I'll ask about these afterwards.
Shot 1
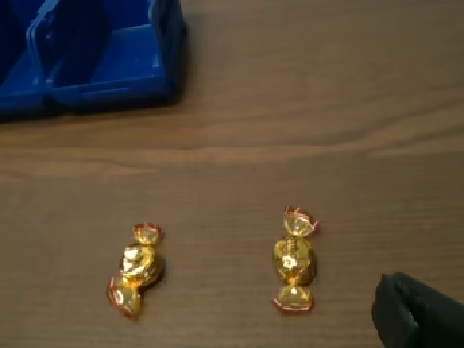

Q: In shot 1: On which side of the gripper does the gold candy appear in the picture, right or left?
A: left
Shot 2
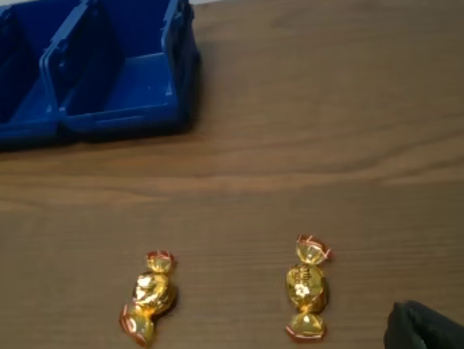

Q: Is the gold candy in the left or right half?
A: left
